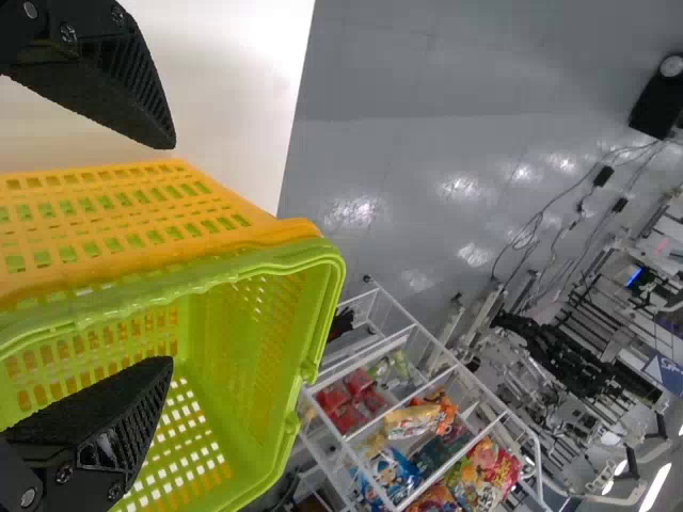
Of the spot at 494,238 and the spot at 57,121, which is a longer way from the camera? The spot at 494,238
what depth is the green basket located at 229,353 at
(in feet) 1.5 ft
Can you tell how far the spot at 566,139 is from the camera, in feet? 9.3 ft
